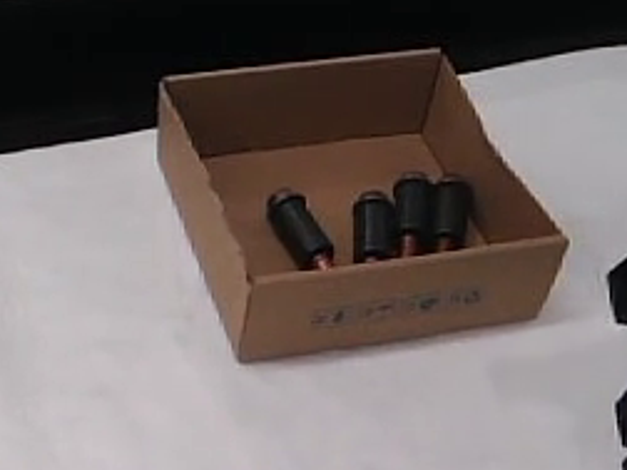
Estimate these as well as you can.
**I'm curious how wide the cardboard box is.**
16.0 cm, roughly.

